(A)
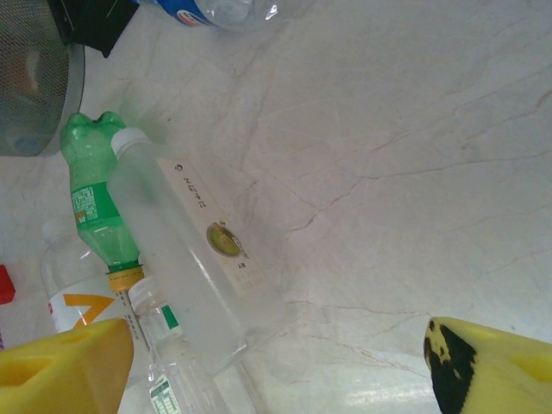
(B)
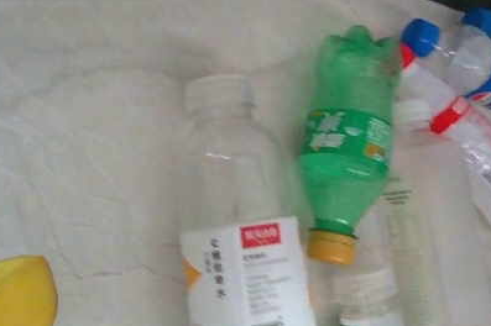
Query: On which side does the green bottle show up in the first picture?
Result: left
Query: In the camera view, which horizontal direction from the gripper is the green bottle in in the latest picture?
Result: right
